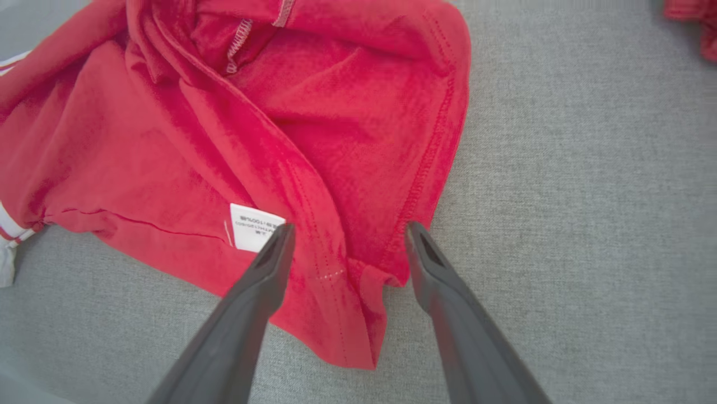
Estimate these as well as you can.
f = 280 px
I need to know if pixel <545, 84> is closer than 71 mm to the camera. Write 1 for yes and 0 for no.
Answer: 0
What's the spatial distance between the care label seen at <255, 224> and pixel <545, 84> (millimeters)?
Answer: 174
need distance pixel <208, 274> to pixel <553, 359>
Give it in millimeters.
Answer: 181
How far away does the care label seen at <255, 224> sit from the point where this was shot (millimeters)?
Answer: 131
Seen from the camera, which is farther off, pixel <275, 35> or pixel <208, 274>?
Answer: pixel <275, 35>
